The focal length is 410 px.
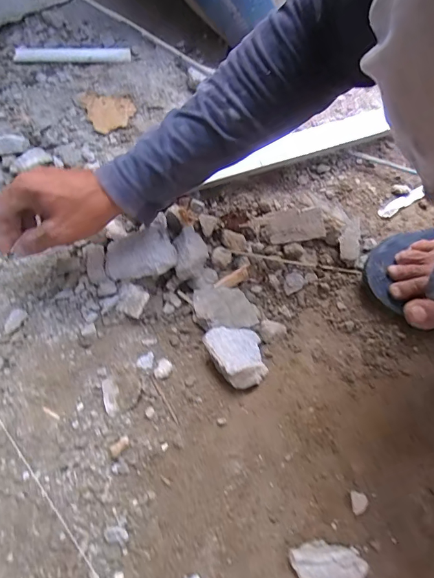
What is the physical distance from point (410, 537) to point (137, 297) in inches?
13.13

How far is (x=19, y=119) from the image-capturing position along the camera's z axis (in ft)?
1.926

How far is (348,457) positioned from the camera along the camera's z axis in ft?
1.315

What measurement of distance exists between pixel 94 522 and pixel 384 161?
0.545 m

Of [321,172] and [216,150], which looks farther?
[321,172]

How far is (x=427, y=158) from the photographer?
0.188 meters

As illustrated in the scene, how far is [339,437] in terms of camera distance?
408mm

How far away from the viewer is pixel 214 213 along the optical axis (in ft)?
1.737

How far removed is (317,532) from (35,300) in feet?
1.204

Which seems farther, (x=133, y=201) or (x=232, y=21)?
(x=232, y=21)

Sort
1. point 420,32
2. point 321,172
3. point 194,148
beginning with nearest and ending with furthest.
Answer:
point 420,32 < point 194,148 < point 321,172

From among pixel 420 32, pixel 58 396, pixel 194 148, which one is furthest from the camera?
pixel 58 396

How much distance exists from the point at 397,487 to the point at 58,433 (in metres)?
0.314

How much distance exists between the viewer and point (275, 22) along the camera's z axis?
1.178ft

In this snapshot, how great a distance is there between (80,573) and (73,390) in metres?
0.153

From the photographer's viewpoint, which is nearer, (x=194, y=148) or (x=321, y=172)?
(x=194, y=148)

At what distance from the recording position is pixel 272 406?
424mm

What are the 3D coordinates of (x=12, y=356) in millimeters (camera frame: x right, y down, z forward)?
(-218, 71, 438)

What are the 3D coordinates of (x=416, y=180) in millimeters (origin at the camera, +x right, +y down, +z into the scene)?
(275, -152, 569)

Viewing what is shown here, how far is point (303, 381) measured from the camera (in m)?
0.435

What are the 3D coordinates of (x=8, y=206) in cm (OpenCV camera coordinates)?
(-19.9, -7.9, 37.6)

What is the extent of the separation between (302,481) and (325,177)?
380 millimetres

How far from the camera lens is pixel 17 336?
0.453 metres
